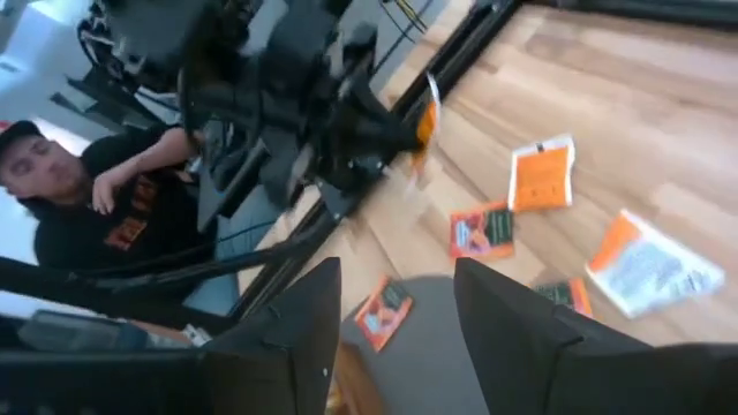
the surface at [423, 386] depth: 390 mm.
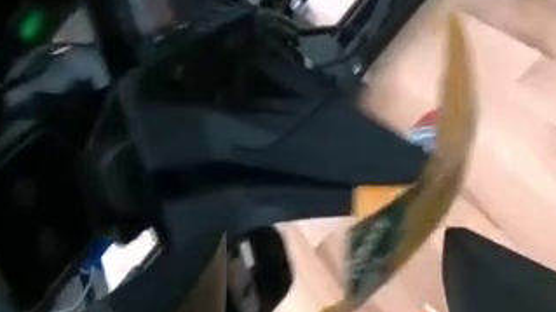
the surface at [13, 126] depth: 167 mm.
